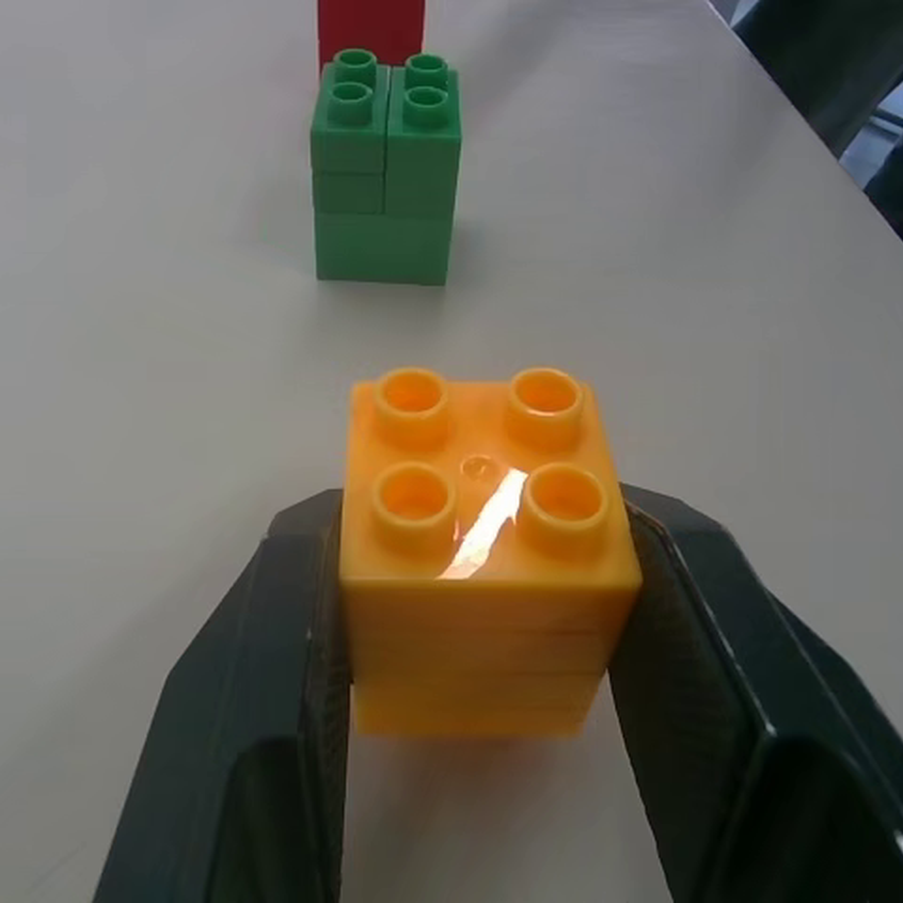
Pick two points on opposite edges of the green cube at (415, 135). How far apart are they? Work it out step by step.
Physical size ≈ 1.5 cm
Opposite edges: (388, 135), (460, 137)
Apparent size = √((460 - 388)² + (137 - 135)²) = 72 px
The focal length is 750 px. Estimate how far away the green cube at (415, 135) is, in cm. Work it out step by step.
Distance = focal length × physical size / apparent size = 750 × 1.5 / 72 = 15.6 cm
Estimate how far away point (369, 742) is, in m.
0.099
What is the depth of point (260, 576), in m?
0.072
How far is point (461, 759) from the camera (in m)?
0.098
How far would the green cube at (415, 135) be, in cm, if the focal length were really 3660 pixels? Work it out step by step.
Distance = focal length × physical size / apparent size = 3660 × 1.5 / 72 = 76.2 cm
